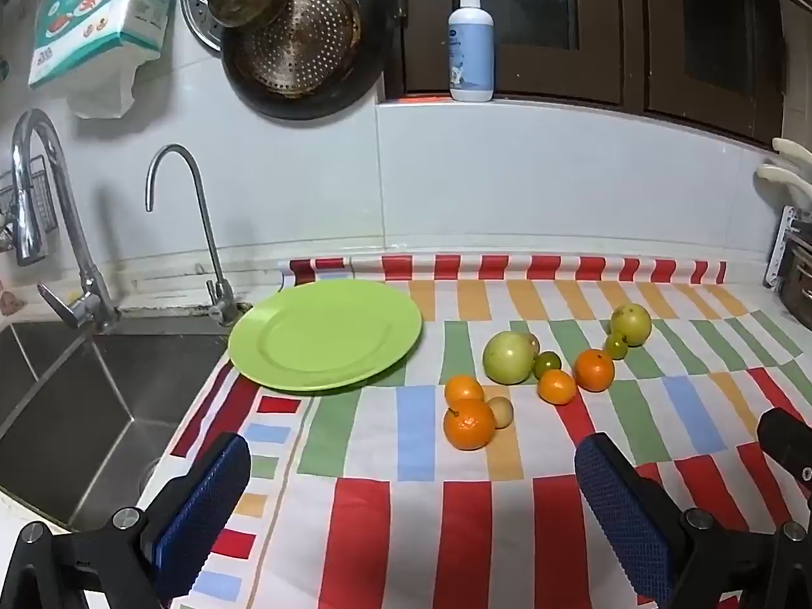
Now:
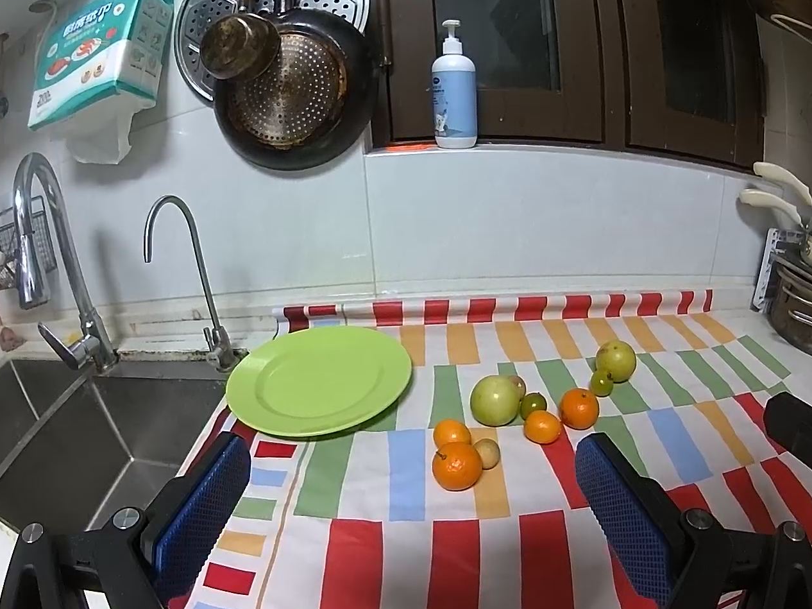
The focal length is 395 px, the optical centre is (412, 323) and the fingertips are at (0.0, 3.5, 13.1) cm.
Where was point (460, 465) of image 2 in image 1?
[472, 423]
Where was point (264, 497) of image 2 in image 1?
[266, 454]
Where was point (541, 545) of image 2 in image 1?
[555, 511]
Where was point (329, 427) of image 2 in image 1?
[335, 381]
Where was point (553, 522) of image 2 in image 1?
[567, 486]
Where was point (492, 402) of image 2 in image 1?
[505, 359]
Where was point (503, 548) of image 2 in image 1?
[515, 512]
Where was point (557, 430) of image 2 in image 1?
[572, 391]
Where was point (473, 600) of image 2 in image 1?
[484, 568]
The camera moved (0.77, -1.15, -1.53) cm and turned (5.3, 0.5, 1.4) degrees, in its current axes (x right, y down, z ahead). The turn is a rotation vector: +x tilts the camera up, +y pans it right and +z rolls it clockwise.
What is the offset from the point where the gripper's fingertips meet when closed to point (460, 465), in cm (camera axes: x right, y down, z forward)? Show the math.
Same point in image 1: (472, 423)
Lens distortion: small
Corrected for the turn = (472, 423) rotated by (-5.3, -0.5, -1.4) degrees = (473, 461)
Parallax in x = 473 − 460 = 13 px
Pixels from centre = 473 − 412 = 61 px
Depth = (focal length × move right − pixels from centre × move ahead) / parallax = (395 × 0.77 − 61 × (-1.53)) / 13 = (304.15 − (-93.33)) / 13 = 397.48 / 13 = 30.6 cm
Right of the camera ≈ 3.9 cm
Down from the camera ≈ 11.5 cm
From the fingertips = (right, down, depth) − fingertips = (3.9, 11.5, 30.6) − (0.0, 3.5, 13.1) = (3.9, 8.0, 17.5) cm
Between the fingers? no
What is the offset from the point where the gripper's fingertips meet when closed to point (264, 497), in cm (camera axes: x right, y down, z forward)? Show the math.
Same point in image 1: (266, 454)
Lens distortion: too large to triangulate
Depth ≈ 30.3 cm
Right of the camera ≈ -12.9 cm
Down from the camera ≈ 15.1 cm
From the fingertips = (right, down, depth) − fingertips = (-12.9, 15.1, 30.3) − (0.0, 3.5, 13.1) = (-12.9, 11.6, 17.2) cm
Between the fingers? no
